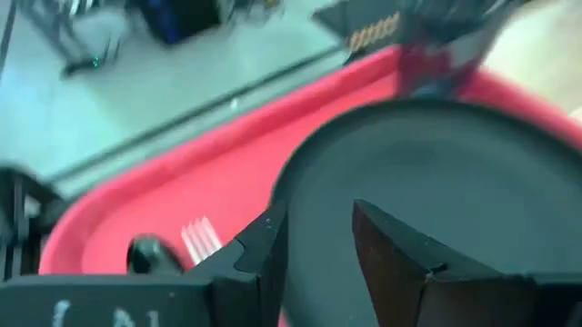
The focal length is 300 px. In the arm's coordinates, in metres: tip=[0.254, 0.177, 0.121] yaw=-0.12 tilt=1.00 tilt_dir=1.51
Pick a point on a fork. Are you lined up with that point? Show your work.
Fork: pixel (202, 238)
Spot straight below the gripper: (325, 292)
Error right in the picture ≈ -0.101 m
Error up in the picture ≈ 0.053 m
Picture right, in the arm's axes = (cos(yaw), sin(yaw)) = (cos(-0.12), sin(-0.12)) = (0.993, -0.120)
Picture up, in the arm's axes = (-sin(yaw), cos(yaw)) = (0.120, 0.993)
Move = error right · picture right + error up · picture up = -0.101 · (0.993, -0.120) + 0.053 · (0.120, 0.993) = (-0.094, 0.065) m
Target = tip + move = (0.254, 0.177) + (-0.094, 0.065) = (0.160, 0.242) m
Length of the move = √((-0.094)² + 0.065²) = 0.114 m
Lined up (within 0.02 m)? 0.114 ≥ 0.02, so no
